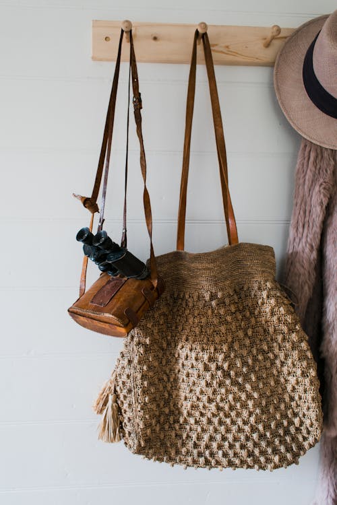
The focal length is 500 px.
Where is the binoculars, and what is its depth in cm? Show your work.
Pixel: (110, 255)
Edge pixels: (77, 233), (145, 277)
Size in pixels = sqrt((145 - 77)**2 + (277 - 233)**2) = 81 px
Physical size ~ 16.9 cm
Depth = focal length * physical size / size in pixels = 500 * 16.9 / 81 = 104.3 cm
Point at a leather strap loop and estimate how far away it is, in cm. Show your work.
Pixel: (219, 145)
Edge pixels: (182, 250), (197, 29)
Size in pixels = sqrt((197 - 182)**2 + (250 - 29)**2) = 222 px
Physical size ~ 52.9 cm
Depth = focal length * physical size / size in pixels = 500 * 52.9 / 222 = 119.1 cm
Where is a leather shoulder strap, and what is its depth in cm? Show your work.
Pixel: (142, 157)
Edge pixels: (130, 32), (154, 285)
Size in pixels = sqrt((154 - 130)**2 + (285 - 32)**2) = 254 px
Physical size ~ 57.2 cm
Depth = focal length * physical size / size in pixels = 500 * 57.2 / 254 = 112.6 cm
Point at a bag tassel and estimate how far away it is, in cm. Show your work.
Pixel: (108, 412)
Edge pixels: (110, 442), (112, 372)
Size in pixels = sqrt((112 - 110)**2 + (442 - 372)**2) = 70 px
Physical size ~ 16.2 cm
Depth = focal length * physical size / size in pixels = 500 * 16.2 / 70 = 115.7 cm
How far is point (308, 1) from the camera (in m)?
1.256
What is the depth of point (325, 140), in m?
1.200
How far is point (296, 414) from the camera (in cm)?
114.1
